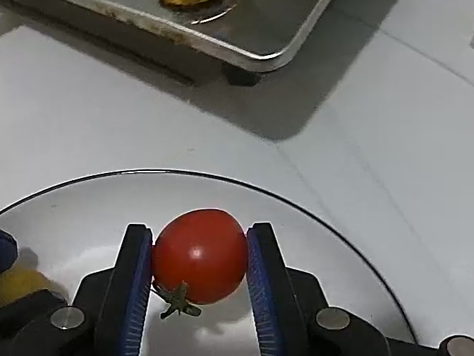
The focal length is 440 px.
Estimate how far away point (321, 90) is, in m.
0.248
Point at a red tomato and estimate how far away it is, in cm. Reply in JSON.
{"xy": [202, 247], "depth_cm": 11.0}
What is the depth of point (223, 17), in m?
0.182
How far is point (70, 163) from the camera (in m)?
0.214
